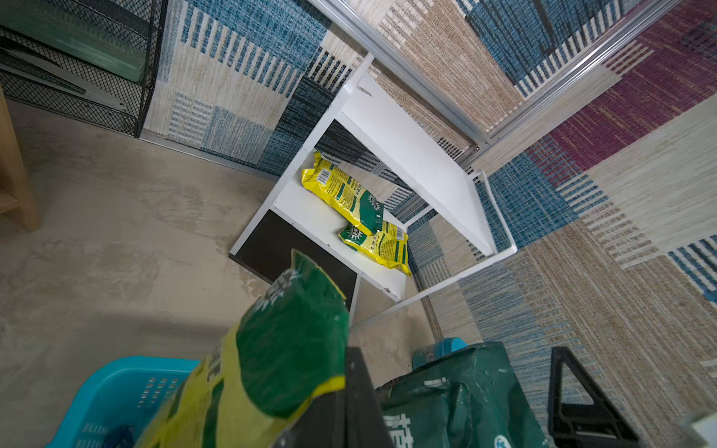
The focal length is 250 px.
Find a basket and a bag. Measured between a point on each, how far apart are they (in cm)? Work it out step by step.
Basket: pixel (120, 395), depth ≈ 26.3 cm
Bag: pixel (325, 179), depth ≈ 42.9 cm
Offset in the image plane ≈ 31.0 cm
Depth offset = 42.9 - 26.3 = 16.6 cm
Straight-line distance = √(offset in the image plane² + depth offset²) = √(31.0² + 16.6²) = 35.2 cm
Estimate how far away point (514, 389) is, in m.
0.281
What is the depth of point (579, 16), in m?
0.494
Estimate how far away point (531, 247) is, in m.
0.643
